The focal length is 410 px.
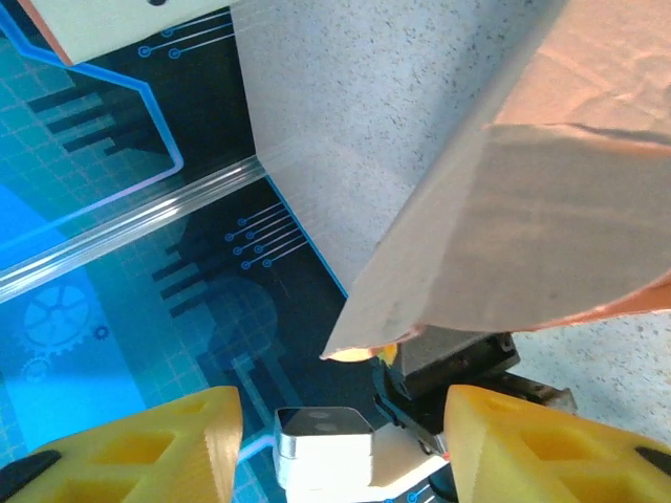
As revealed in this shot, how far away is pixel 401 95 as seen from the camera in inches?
12.30

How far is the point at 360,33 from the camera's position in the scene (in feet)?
1.040

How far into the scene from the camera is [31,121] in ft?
1.892

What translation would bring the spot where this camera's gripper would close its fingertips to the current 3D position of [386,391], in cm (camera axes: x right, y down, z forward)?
(2.5, 3.7, 12.3)

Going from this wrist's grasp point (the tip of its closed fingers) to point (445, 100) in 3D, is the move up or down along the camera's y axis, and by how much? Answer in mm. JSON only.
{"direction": "up", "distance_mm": 138}

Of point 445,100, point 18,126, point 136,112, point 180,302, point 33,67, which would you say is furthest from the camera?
point 180,302

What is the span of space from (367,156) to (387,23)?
0.143 meters

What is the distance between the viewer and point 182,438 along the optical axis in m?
0.068

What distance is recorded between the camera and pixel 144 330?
774mm

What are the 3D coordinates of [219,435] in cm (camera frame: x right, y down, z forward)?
(-2.3, 3.4, 7.8)

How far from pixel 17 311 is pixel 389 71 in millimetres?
837

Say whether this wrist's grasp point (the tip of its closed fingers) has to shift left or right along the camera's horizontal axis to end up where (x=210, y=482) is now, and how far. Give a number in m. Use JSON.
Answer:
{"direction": "left", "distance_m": 0.024}

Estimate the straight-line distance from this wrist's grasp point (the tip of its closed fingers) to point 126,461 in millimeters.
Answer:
44

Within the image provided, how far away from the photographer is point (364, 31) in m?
0.312

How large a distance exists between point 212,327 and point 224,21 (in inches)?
20.57

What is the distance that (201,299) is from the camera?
804 millimetres

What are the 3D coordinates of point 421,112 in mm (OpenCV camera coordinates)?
(62, -104, 298)

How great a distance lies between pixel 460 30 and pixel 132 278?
771 mm

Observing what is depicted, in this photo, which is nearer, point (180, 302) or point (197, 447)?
point (197, 447)

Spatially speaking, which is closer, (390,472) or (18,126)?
(390,472)

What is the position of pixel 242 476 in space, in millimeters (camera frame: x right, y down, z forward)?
(-160, 373, 689)

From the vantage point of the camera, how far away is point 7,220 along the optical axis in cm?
69.2

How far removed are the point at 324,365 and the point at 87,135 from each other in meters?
0.557

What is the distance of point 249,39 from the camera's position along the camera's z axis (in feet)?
1.794

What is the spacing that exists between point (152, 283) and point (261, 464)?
15.76 inches

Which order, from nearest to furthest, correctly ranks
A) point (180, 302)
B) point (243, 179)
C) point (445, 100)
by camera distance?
point (445, 100)
point (180, 302)
point (243, 179)

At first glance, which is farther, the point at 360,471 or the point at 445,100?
the point at 445,100
